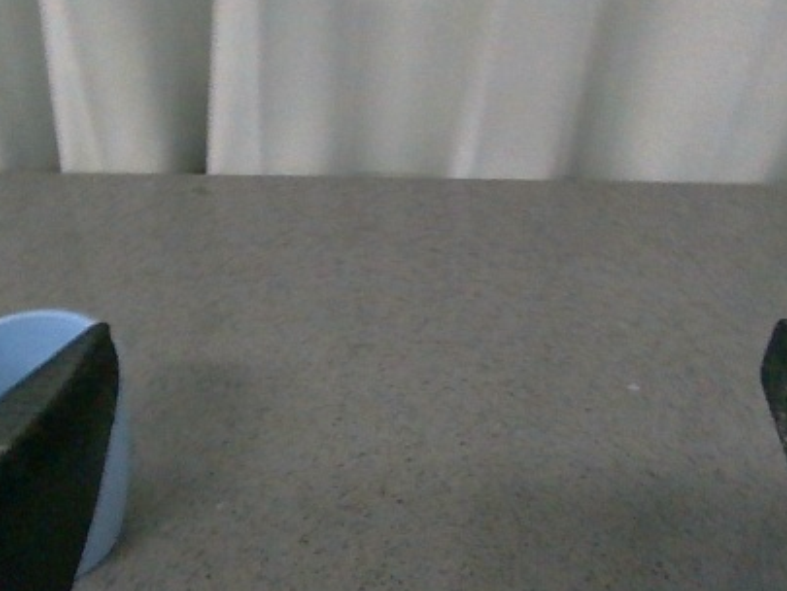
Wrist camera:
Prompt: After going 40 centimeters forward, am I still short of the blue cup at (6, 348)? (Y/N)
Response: N.

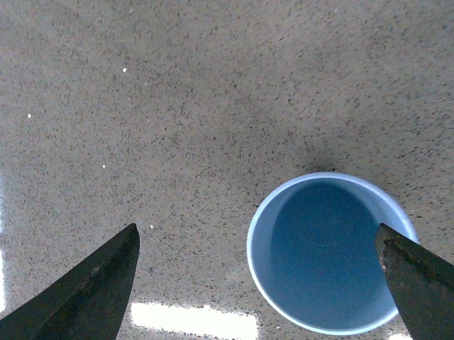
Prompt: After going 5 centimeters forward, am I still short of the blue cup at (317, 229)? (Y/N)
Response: Y.

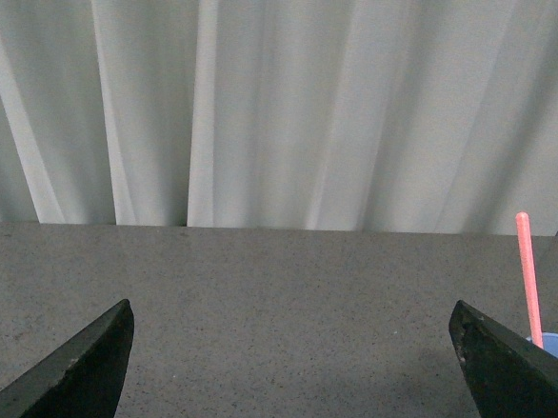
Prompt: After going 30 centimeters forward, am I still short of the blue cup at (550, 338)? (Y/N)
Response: N.

